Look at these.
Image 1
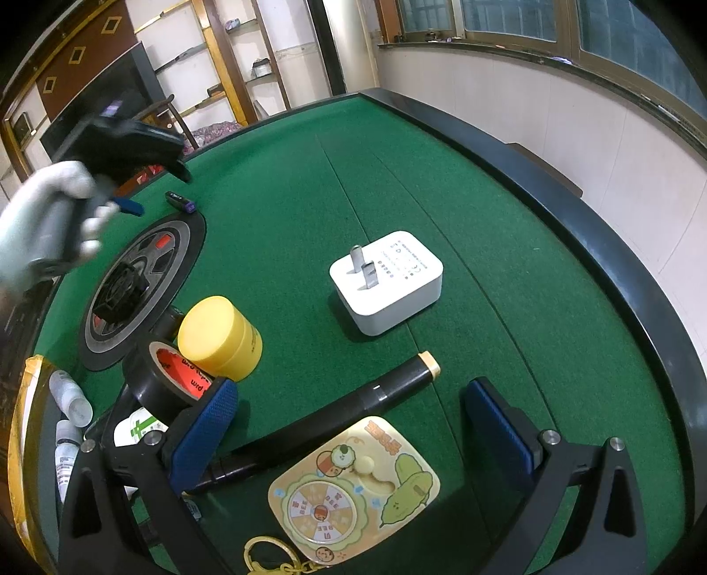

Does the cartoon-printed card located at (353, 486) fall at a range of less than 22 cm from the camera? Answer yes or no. yes
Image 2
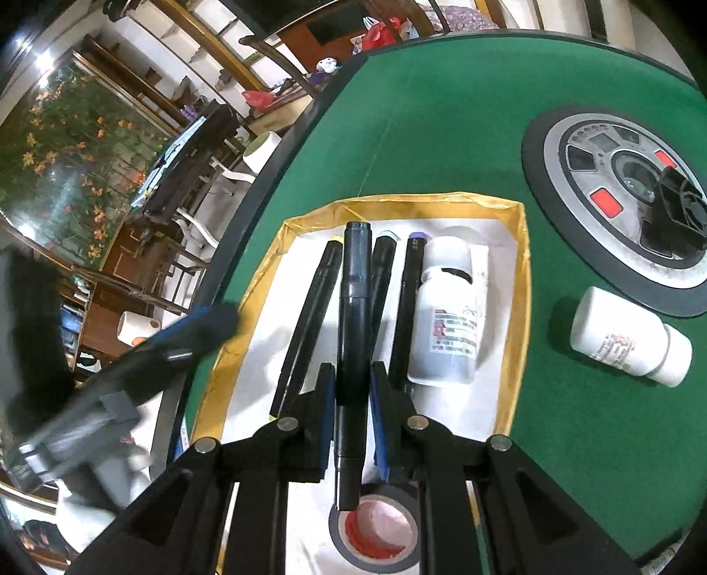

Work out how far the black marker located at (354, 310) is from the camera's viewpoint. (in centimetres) 12.4 cm
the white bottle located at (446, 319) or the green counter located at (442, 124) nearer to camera the white bottle
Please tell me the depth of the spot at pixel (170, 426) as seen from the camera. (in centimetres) 25.0 cm
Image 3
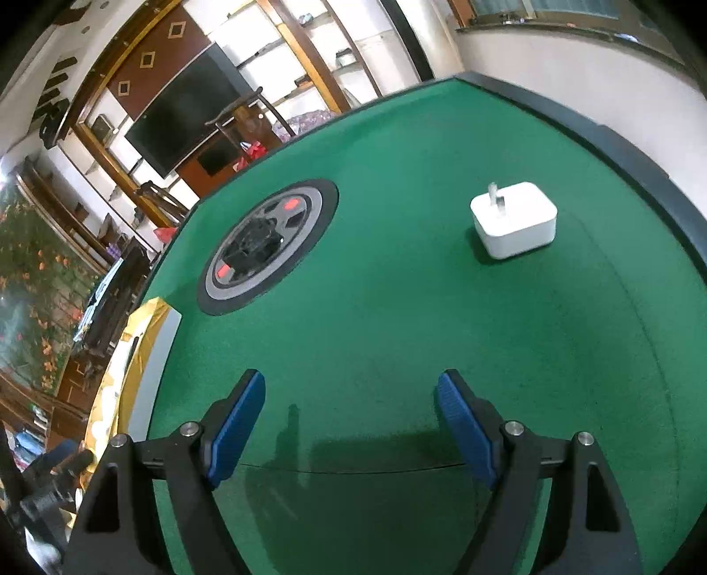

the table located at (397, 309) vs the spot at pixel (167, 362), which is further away the spot at pixel (167, 362)
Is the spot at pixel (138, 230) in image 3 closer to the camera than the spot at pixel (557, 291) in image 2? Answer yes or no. no
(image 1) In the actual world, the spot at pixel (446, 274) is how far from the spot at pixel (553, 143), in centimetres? 98.4 cm
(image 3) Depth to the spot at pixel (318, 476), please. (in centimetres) 12.8 cm
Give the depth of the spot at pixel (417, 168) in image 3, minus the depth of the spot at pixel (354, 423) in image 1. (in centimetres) 14.9 cm
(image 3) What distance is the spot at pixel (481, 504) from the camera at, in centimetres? 8.6 cm
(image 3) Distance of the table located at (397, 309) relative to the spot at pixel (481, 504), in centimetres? 12.5 cm
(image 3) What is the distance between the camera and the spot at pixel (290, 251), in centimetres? 27.3 cm
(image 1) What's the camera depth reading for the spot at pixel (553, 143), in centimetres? 66.0 cm
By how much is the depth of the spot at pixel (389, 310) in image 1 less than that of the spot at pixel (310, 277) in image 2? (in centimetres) 7.6 cm
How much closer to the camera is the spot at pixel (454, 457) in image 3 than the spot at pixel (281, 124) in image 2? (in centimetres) 192.9 cm
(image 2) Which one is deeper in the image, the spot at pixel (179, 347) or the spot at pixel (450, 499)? the spot at pixel (179, 347)
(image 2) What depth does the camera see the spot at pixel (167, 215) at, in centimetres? 119.4 cm
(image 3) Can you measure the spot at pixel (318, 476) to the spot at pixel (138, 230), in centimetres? 353.5 cm
